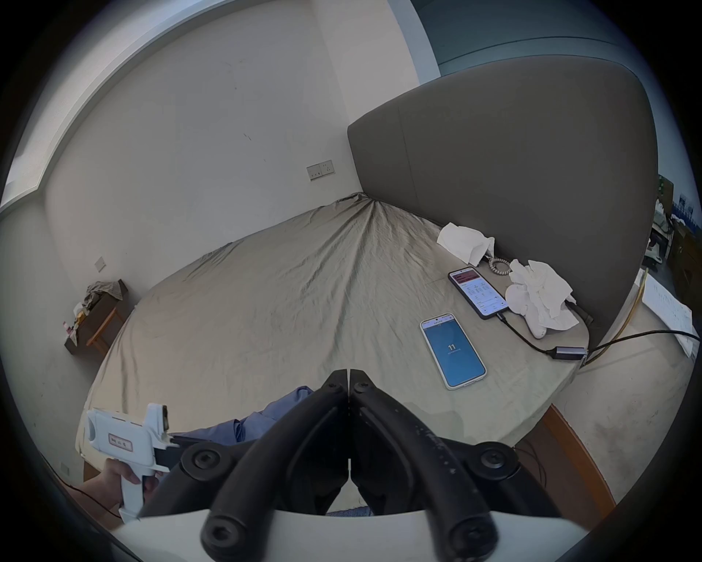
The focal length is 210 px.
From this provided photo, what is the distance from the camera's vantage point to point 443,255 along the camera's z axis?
1.832 ft

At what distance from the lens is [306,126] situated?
109.7 centimetres

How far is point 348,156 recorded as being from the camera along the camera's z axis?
1.271 meters

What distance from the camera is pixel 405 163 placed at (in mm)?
705

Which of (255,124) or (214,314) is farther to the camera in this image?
(255,124)

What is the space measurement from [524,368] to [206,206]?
1708 millimetres

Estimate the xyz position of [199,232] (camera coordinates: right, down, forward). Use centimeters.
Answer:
(-110.0, -35.1, 121.6)

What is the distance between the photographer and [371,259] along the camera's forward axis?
0.636 metres

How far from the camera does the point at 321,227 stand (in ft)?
3.359

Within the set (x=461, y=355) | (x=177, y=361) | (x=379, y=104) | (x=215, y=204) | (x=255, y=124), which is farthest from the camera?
(x=215, y=204)

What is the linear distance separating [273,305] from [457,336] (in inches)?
18.91

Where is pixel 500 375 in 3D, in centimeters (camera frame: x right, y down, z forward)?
(24.0, 15.2, 25.5)

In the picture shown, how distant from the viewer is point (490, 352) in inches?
11.59

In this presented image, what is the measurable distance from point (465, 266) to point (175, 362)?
0.898m

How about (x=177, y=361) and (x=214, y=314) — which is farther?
(x=214, y=314)

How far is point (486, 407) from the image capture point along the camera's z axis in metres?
0.227

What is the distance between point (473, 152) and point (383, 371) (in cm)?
53.4

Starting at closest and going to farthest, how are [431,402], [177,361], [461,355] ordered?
[431,402], [461,355], [177,361]

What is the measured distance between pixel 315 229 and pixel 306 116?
823 mm

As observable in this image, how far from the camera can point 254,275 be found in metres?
0.771

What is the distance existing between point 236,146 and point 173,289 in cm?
99.5

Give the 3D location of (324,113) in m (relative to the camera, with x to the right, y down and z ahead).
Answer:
(-0.174, -1.112, 1.078)
